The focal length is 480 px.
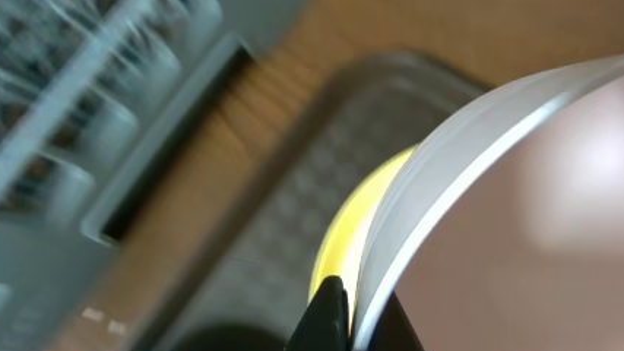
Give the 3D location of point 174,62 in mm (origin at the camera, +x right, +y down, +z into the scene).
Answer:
(-77, -64, 269)

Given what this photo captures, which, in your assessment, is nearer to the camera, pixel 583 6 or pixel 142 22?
pixel 142 22

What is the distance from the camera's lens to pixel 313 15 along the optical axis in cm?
32.2

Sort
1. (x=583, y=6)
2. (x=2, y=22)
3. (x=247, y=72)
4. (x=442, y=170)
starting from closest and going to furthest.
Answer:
(x=442, y=170), (x=583, y=6), (x=247, y=72), (x=2, y=22)

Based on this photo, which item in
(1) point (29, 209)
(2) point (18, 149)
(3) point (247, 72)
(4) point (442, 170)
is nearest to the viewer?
(4) point (442, 170)

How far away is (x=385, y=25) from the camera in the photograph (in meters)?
0.304

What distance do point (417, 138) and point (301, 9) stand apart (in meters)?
0.126

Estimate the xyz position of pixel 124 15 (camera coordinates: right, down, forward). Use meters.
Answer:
(-0.090, -0.077, 0.231)

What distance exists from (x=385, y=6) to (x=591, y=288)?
22.5 cm

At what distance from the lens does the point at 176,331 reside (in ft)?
0.949

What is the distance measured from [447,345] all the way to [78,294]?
0.817ft

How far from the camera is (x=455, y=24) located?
0.954 feet

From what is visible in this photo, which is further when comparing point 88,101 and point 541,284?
point 88,101

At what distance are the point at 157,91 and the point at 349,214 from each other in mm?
128

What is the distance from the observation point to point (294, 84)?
1.022 feet

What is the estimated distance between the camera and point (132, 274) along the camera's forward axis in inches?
12.11

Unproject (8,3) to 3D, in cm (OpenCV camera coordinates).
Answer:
(-24.0, -13.6, 38.4)

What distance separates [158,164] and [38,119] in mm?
89

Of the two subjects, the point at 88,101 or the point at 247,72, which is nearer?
the point at 88,101

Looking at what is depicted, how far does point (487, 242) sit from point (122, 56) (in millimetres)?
194

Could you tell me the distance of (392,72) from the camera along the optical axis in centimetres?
29.3

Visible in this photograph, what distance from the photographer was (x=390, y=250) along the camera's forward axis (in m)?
0.088

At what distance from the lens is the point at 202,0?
0.259 meters
